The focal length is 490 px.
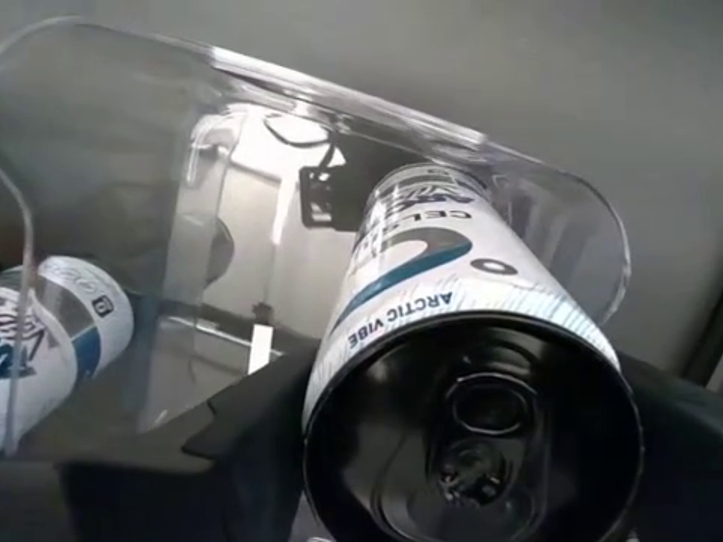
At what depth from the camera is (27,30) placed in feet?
0.720

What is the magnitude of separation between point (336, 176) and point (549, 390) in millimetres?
168

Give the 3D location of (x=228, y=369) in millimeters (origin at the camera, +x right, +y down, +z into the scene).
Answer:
(-68, 51, 258)

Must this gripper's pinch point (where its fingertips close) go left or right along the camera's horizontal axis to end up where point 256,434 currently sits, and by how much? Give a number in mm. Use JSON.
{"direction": "left", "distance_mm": 35}

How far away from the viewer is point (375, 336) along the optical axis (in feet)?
0.252

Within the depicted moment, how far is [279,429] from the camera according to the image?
7.8cm

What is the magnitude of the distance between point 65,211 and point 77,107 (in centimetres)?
4.8

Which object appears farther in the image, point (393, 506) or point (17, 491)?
point (393, 506)

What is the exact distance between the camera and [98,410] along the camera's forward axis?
26.8 cm

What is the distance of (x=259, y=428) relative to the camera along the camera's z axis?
0.071 metres

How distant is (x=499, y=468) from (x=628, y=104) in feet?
0.636

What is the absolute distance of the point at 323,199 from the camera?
230 mm

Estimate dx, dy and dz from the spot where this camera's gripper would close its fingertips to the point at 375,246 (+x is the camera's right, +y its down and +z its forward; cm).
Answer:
(-1.7, -2.5, 1.1)

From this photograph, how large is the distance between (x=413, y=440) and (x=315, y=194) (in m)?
0.165

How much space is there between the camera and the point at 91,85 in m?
0.224

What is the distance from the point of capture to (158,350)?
0.842 feet

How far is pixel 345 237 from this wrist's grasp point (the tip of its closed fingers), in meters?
0.134

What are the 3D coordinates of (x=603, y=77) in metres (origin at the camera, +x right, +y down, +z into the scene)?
(0.106, -0.085, 0.205)

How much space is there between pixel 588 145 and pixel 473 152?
0.173 ft

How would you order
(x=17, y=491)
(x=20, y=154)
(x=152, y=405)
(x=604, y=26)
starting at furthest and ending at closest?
(x=152, y=405) > (x=20, y=154) > (x=604, y=26) > (x=17, y=491)

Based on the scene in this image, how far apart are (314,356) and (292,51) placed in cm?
16.1

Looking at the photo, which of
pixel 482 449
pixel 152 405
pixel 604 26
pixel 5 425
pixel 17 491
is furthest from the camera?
pixel 152 405

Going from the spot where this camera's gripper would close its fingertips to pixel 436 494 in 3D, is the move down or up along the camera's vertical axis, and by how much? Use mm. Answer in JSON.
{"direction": "down", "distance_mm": 18}

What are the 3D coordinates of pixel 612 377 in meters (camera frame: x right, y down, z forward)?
(0.040, 0.017, 0.073)

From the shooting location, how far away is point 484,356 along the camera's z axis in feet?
0.249

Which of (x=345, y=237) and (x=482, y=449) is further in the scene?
(x=345, y=237)

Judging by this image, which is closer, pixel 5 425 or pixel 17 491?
pixel 17 491
